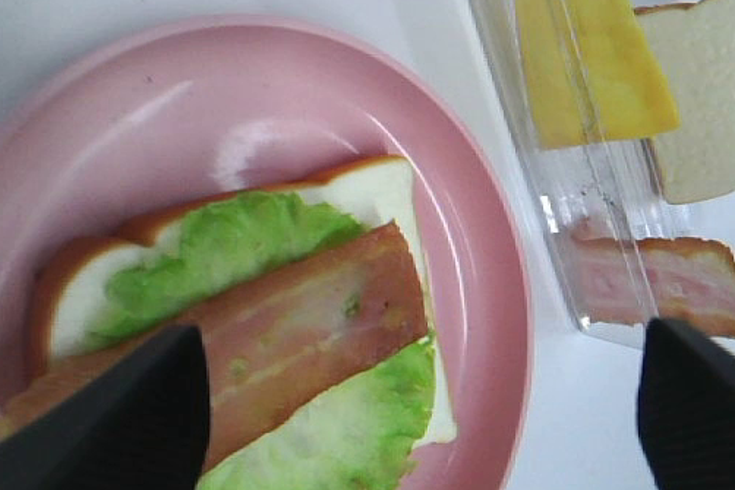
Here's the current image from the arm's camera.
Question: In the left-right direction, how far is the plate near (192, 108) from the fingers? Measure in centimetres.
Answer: left: 7.1

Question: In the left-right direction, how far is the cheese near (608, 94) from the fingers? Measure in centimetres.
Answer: right: 7.6

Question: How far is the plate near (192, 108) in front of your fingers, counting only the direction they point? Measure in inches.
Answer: 4.8

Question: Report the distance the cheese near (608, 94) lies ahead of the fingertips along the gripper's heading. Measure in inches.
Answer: 7.0

